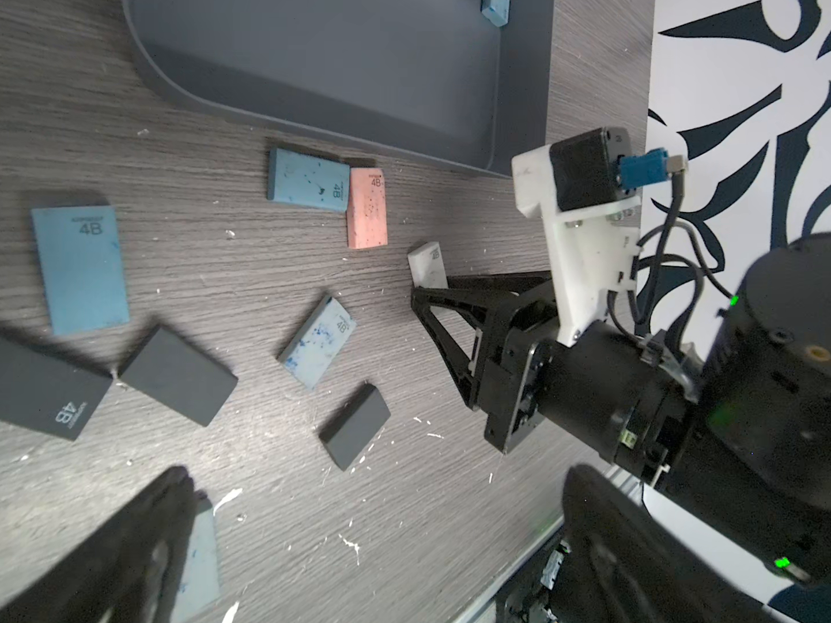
Prompt: Which side of the black eraser seen at (6, 381), left or right from the camera's view, is farther from the white eraser seen at (425, 259) for a hand to reach in? Format: JSON
Response: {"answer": "left"}

Prompt: If a box is put right beside the black eraser seen at (6, 381) on its left-hand side in the picture, is it horizontally closer to the dark eraser seen at (167, 369) than the black eraser seen at (6, 381) is? Format: JSON
Response: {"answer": "no"}

Prompt: If you crop this photo from the bottom edge upward, is the white eraser seen at (425, 259) the last of the two to be cut away, compared with the black eraser seen at (6, 381)? Format: JSON
Response: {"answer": "yes"}

Prompt: If the camera's near clipping plane were pushed steadily outward, which of the dark eraser seen at (167, 369) or the white eraser seen at (425, 259) would get clipped first? Format: JSON
Response: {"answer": "the dark eraser"}

Prompt: Wedging a spacer between the white eraser seen at (425, 259) and the dark eraser seen at (167, 369), should it be placed just right or left of the white eraser seen at (425, 259) in the image? Format: JSON
Response: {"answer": "left"}

